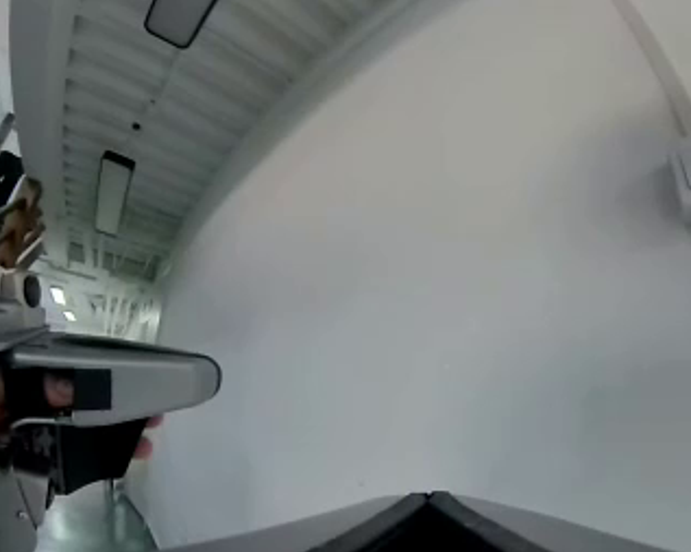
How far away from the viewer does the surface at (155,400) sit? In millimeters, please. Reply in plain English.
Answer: From the lens, the surface at (155,400) is about 159 millimeters away.
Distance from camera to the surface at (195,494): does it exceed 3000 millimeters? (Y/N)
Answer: N.
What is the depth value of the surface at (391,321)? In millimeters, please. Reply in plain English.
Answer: In this image, the depth of the surface at (391,321) is roughly 521 millimeters.
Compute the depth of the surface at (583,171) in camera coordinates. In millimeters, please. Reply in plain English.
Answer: The camera is separated from the surface at (583,171) by 341 millimeters.
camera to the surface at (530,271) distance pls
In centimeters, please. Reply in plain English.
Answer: The surface at (530,271) sits 35.8 centimeters from the camera.
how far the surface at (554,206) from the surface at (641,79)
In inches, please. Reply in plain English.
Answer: The Euclidean distance from the surface at (554,206) to the surface at (641,79) measures 8.9 inches.
